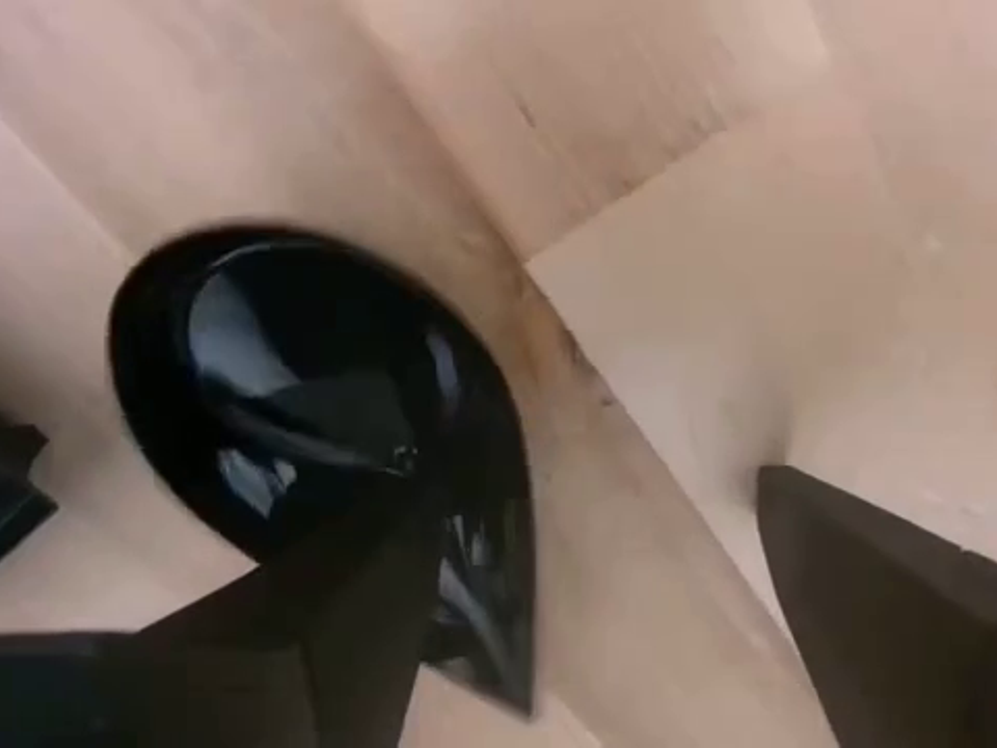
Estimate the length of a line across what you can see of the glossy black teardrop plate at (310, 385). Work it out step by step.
True span ≈ 6.3 cm
Edges: (119, 290), (532, 538)
Apparent span = √((532 − 119)² + (538 − 290)²) = 482 px
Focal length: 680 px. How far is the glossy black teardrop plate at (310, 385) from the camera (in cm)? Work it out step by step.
Depth = focal length × true span ÷ apparent span = 680 × 6.3 ÷ 482 = 8.9 cm
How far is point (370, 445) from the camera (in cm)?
8.8
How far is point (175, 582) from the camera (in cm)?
11.5
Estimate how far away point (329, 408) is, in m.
0.086
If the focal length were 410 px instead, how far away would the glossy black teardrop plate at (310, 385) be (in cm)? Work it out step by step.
Depth = focal length × true span ÷ apparent span = 410 × 6.3 ÷ 482 = 5.4 cm
